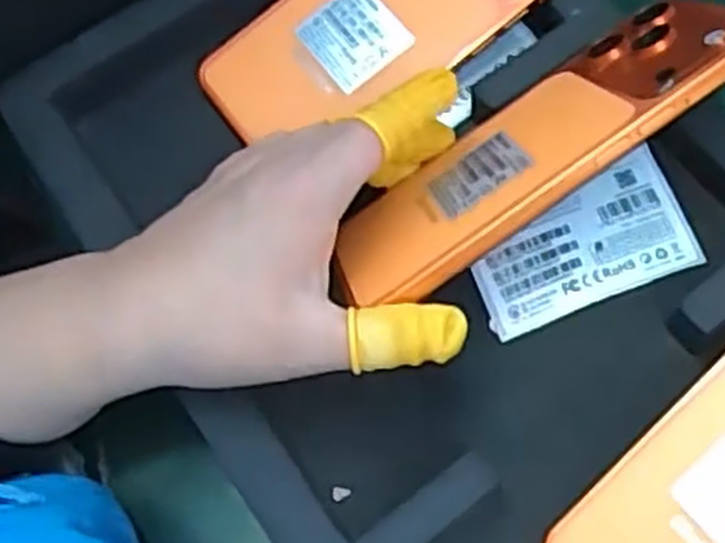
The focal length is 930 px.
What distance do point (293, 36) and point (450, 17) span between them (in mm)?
66

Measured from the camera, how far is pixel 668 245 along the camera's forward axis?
339 mm

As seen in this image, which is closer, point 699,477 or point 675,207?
point 699,477

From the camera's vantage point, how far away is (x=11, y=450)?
0.32 meters

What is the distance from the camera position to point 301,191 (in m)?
0.30

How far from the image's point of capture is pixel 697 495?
0.943 feet

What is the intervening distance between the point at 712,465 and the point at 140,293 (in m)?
0.19

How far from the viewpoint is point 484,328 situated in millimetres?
340

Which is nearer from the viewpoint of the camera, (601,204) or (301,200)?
(301,200)

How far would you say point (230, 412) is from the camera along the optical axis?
315 millimetres

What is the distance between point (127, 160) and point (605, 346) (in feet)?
0.67

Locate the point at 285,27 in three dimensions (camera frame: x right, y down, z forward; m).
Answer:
(-0.031, -0.101, 0.386)

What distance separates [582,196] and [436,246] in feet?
0.26

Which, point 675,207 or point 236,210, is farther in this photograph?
point 675,207

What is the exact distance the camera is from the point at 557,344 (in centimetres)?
33.3

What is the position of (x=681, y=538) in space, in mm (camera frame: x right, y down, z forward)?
(101, 85, 286)

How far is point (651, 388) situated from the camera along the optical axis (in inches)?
12.55

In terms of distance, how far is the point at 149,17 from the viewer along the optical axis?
39.3 cm

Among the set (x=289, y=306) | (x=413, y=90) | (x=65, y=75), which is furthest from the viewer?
(x=65, y=75)

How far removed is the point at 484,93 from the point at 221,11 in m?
0.12

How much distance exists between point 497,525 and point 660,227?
12.6 centimetres

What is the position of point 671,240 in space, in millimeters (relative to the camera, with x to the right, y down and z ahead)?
(117, -12, 339)

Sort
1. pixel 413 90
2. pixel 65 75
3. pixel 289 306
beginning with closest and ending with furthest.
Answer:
pixel 289 306, pixel 413 90, pixel 65 75
